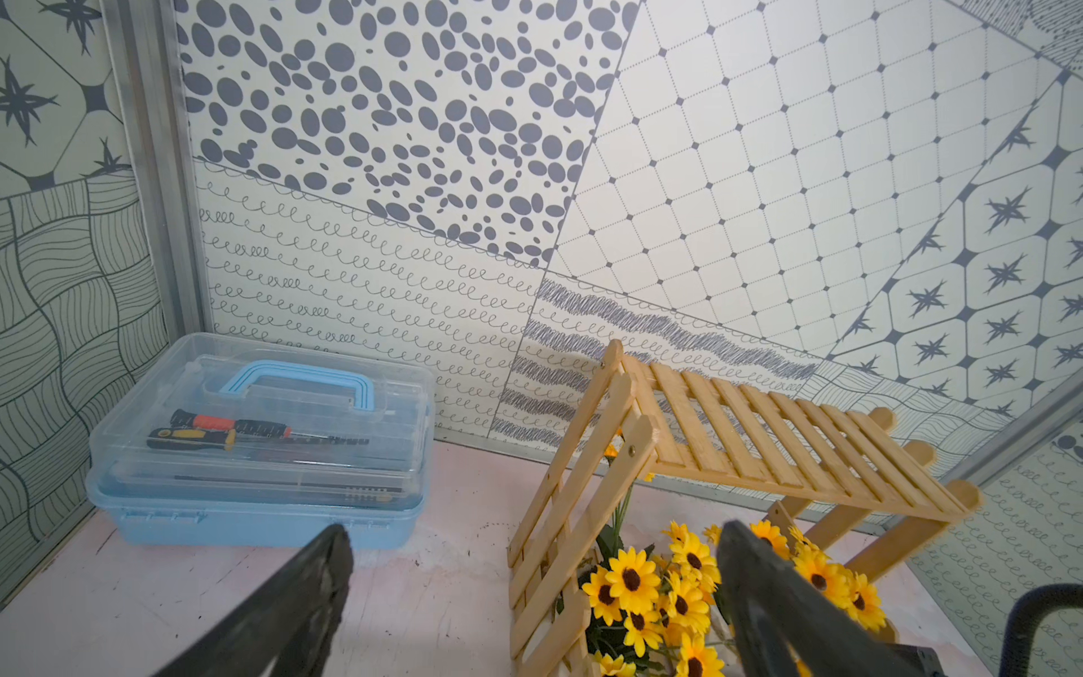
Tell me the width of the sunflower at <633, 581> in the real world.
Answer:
0.037 metres
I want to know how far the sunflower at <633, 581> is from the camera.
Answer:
0.291 metres
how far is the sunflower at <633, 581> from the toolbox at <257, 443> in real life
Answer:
0.351 metres
